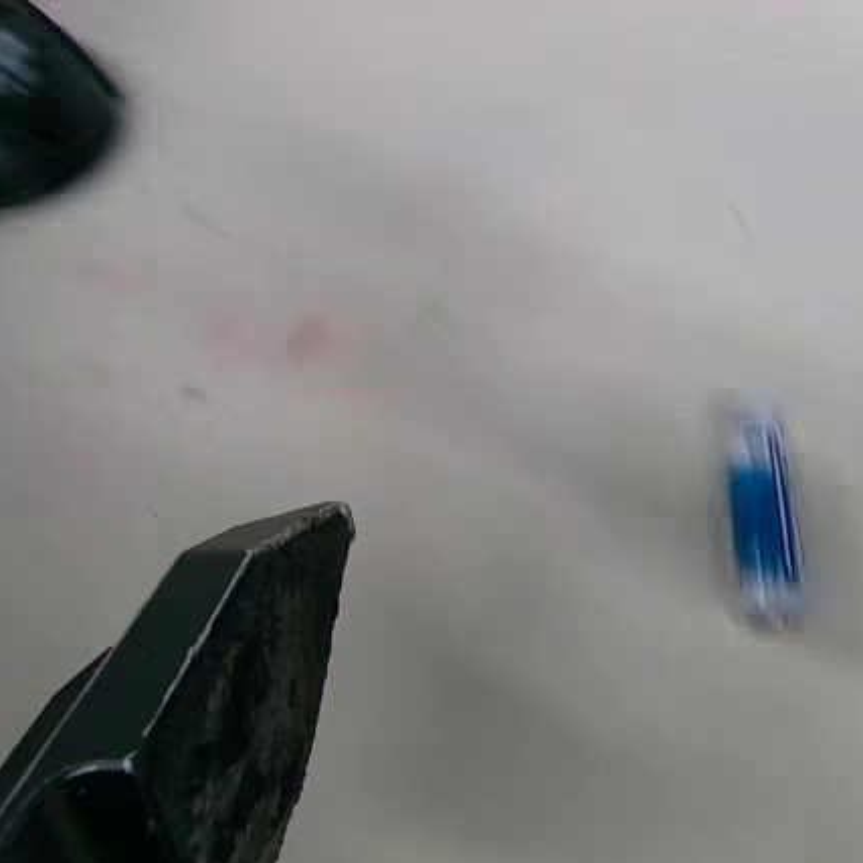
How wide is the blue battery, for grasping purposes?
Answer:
14 mm.
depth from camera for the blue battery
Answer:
167 mm.
